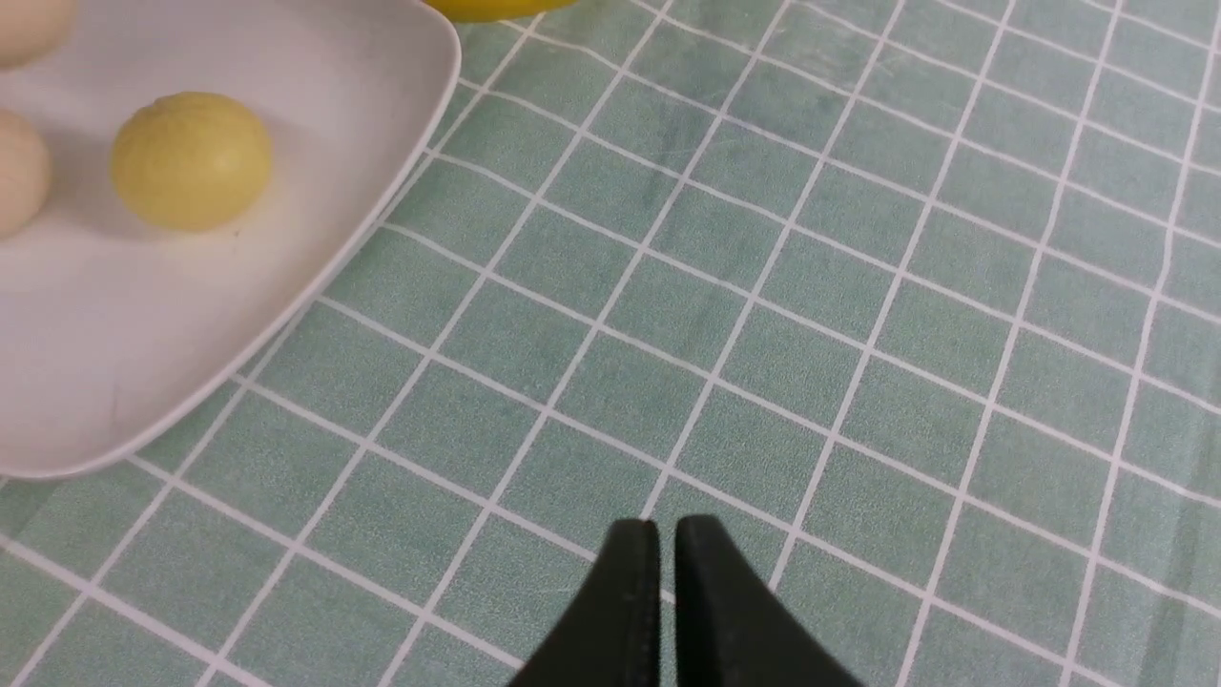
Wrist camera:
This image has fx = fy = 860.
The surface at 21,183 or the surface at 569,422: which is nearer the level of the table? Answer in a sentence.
Of the surface at 21,183 and the surface at 569,422, the surface at 569,422 is lower.
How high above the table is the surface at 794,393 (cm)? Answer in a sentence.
Measured up from the table, the surface at 794,393 is at 0.0 cm.
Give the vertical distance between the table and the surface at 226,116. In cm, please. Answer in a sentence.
Measured up from the table, the surface at 226,116 is at 4.1 cm.
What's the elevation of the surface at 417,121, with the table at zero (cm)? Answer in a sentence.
The surface at 417,121 is 1.7 cm above the table.
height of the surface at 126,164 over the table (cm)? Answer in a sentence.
Relative to the table, the height of the surface at 126,164 is 3.6 cm.
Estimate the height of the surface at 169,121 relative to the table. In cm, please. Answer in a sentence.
Measured up from the table, the surface at 169,121 is at 4.4 cm.
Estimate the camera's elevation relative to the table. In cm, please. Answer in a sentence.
The camera is 29.0 cm above the table.
